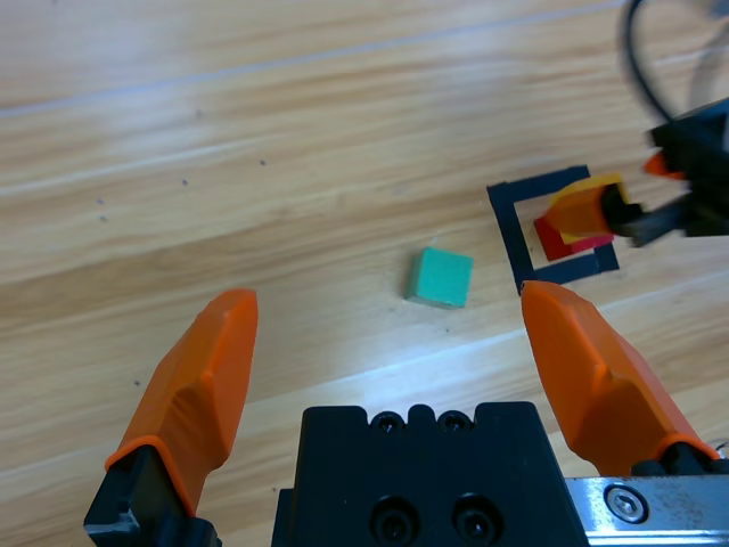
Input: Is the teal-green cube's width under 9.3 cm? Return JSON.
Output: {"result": true}
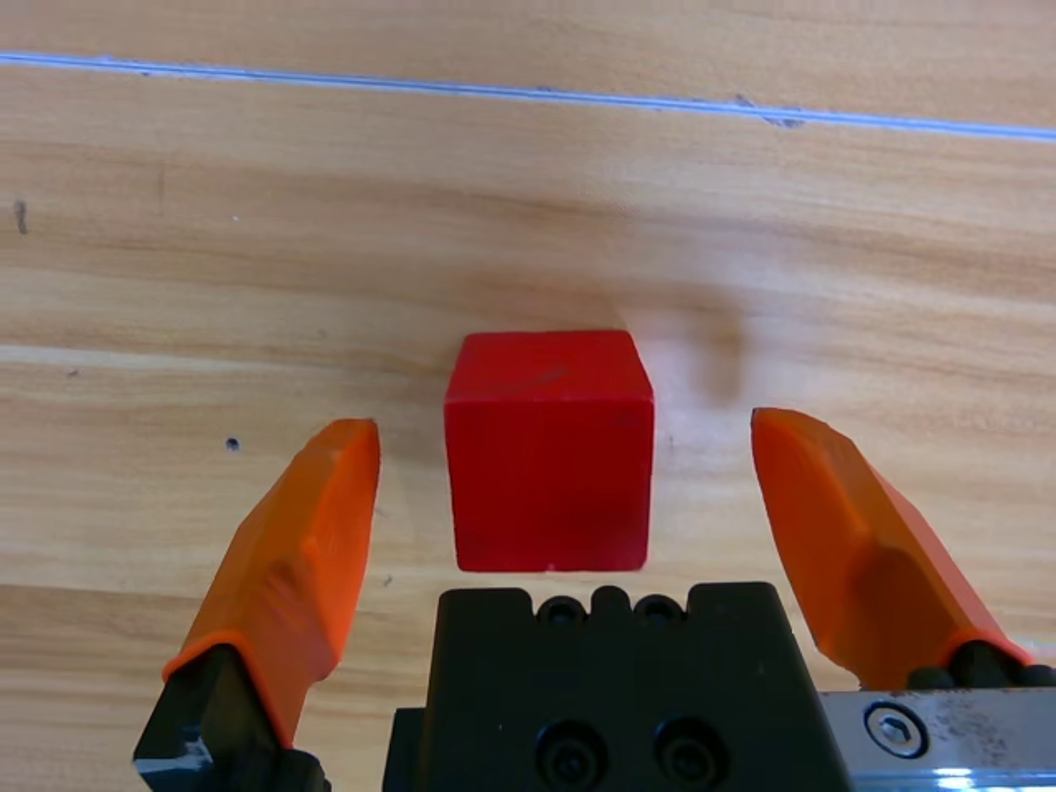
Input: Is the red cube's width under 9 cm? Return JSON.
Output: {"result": true}
